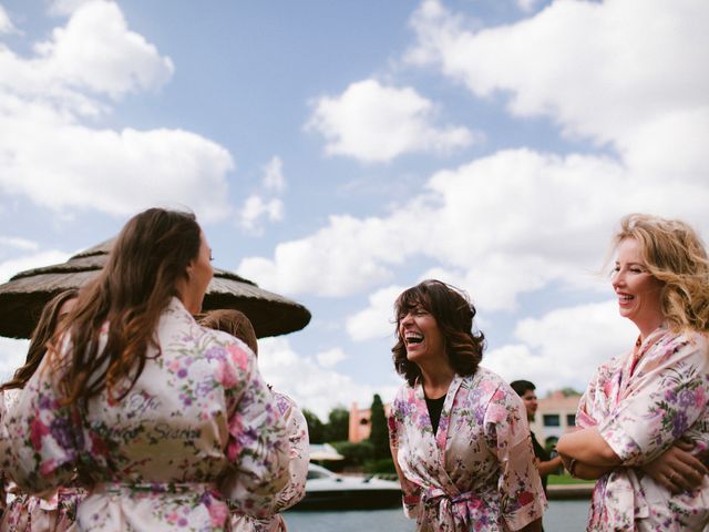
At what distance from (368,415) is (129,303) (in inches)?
3036

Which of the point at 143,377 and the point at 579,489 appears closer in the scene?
the point at 143,377

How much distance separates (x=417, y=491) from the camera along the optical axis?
3.35 meters

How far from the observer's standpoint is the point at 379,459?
182 feet

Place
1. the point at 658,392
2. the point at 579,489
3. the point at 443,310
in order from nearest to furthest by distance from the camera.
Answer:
the point at 658,392 < the point at 443,310 < the point at 579,489

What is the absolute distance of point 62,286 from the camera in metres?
5.46

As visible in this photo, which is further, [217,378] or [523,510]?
[523,510]

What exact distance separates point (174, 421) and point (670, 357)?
1651mm

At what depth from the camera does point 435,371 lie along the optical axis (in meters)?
3.41

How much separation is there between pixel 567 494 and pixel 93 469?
27.0 meters

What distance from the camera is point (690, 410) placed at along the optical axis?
91.0 inches

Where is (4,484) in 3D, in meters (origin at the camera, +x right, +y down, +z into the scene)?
(-1.36, 0.85, 2.71)

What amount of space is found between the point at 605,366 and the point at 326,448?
49429 mm

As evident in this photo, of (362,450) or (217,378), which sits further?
(362,450)

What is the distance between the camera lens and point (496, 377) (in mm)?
3314

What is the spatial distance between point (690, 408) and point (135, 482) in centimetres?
175

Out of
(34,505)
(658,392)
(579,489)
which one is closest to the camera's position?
(658,392)

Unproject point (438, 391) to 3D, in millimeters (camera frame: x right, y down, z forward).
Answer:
(405, 609, 3379)

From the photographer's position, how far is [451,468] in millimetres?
3100

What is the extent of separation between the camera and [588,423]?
8.66 ft

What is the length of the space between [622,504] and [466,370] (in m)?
1.10

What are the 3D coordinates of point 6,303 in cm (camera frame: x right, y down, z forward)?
(-296, 31, 592)

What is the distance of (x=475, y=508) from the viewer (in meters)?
3.03
